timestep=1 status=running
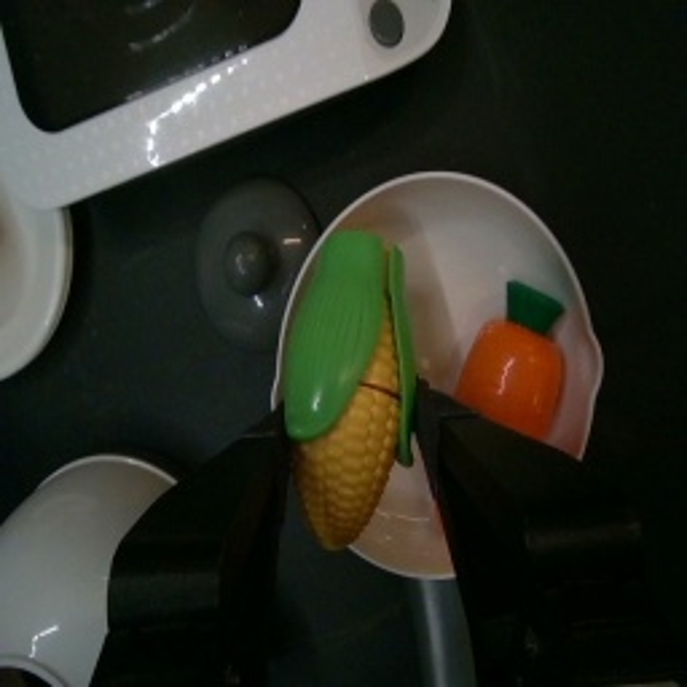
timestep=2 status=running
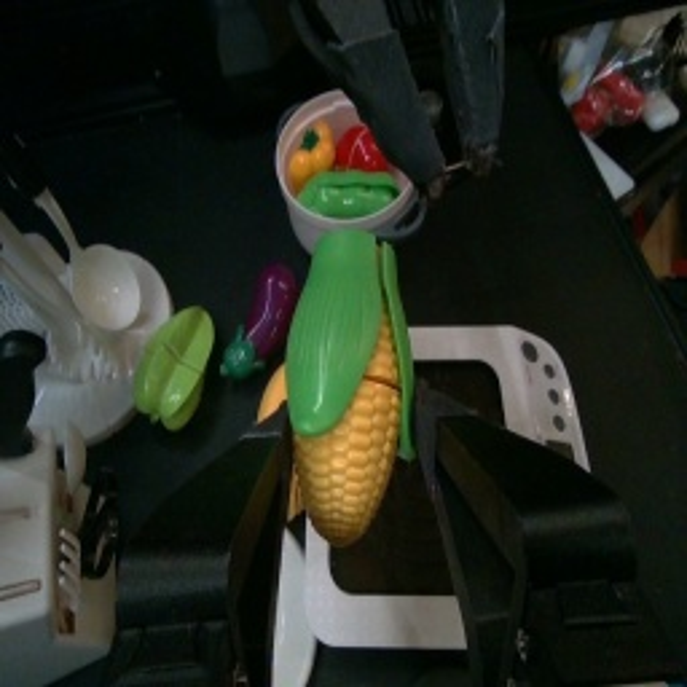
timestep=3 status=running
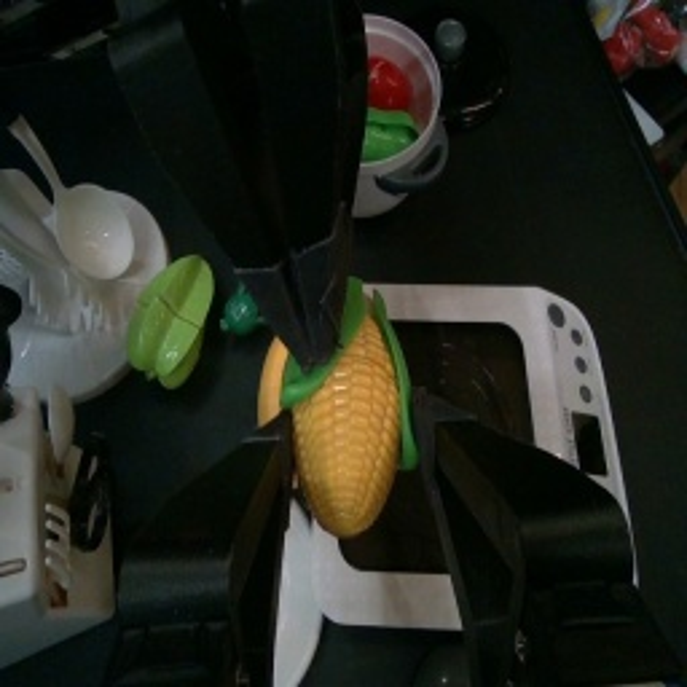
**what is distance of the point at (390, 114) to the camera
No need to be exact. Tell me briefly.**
Estimated at 30 cm.

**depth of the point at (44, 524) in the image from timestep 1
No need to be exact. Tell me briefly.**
Depth: 17 cm.

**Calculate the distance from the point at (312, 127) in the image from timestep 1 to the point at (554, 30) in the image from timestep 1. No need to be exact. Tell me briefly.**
Estimated: 11 cm.

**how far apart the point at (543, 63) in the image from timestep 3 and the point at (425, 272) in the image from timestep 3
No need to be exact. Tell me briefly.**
Somewhere around 21 cm.

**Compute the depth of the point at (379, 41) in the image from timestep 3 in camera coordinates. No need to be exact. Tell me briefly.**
34 cm, roughly.

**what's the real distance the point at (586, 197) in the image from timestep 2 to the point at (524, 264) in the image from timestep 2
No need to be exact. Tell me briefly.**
9 cm

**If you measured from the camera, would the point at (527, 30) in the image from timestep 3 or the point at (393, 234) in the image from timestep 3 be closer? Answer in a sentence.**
The point at (393, 234) in the image from timestep 3 is the nearer one.

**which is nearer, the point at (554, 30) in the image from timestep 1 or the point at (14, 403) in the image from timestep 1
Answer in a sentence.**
I'd say the point at (554, 30) in the image from timestep 1.

